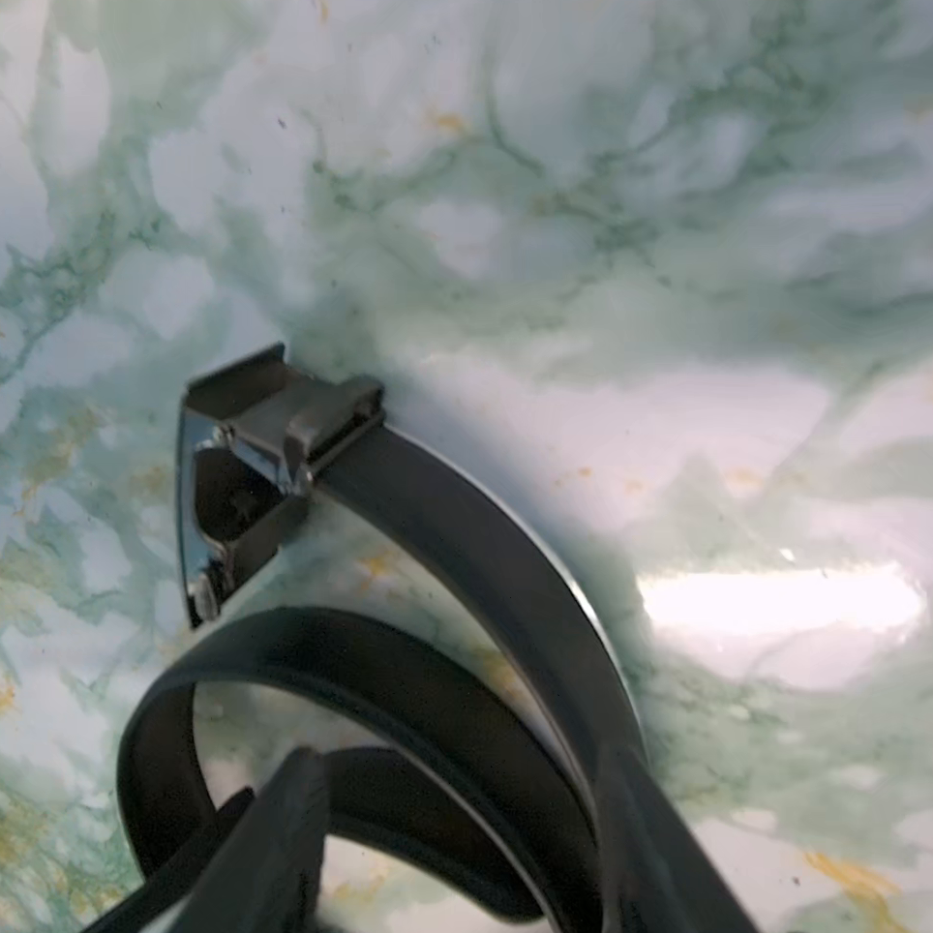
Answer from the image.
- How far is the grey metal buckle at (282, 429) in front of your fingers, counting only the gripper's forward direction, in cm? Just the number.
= 7.0
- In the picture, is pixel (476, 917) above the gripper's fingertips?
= no
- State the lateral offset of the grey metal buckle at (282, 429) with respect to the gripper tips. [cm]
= left 3.8
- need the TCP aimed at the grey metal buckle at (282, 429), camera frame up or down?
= up
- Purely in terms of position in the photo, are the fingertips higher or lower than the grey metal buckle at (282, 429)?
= lower
